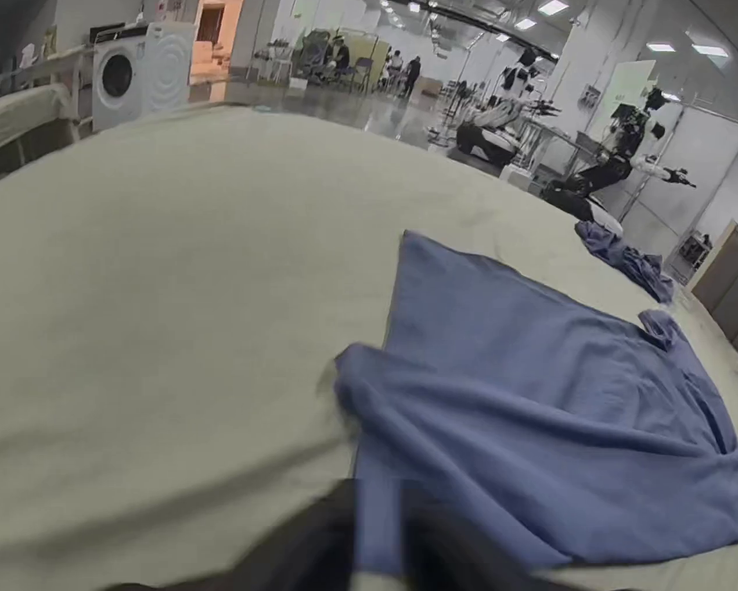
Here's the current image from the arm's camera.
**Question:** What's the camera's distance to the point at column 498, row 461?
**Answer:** Roughly 7 inches from the viewpoint.

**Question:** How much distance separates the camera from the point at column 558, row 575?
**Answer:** The depth is 5 inches.

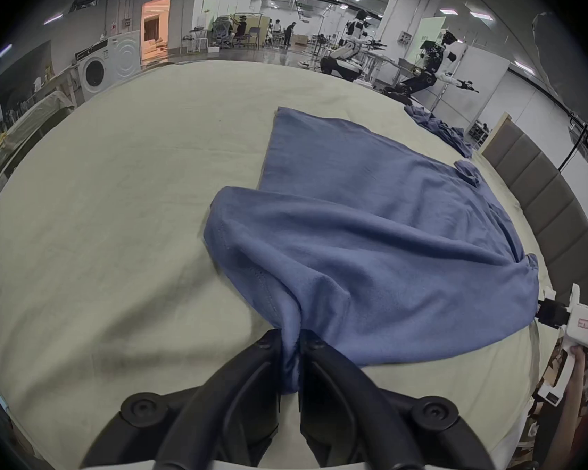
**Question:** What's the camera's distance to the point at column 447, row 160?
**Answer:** Roughly 15 inches from the viewpoint.

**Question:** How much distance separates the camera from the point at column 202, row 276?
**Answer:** The depth is 5 inches.

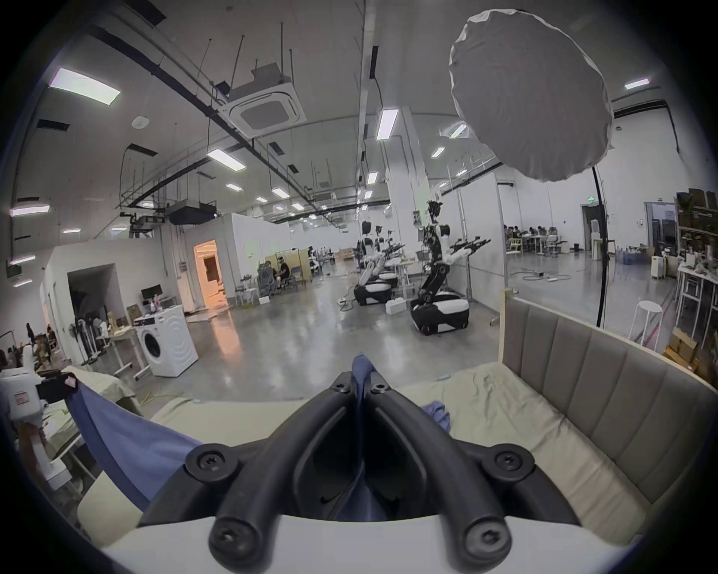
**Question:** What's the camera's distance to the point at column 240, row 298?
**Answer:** Roughly 239 inches from the viewpoint.

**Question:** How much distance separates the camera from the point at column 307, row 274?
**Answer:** The depth is 277 inches.

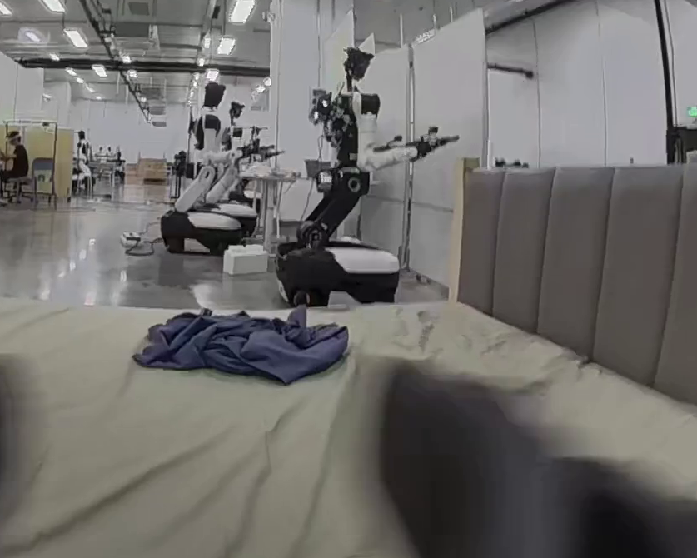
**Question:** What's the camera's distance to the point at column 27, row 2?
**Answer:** Roughly 214 inches from the viewpoint.

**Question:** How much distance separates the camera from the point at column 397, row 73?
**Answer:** The depth is 145 inches.

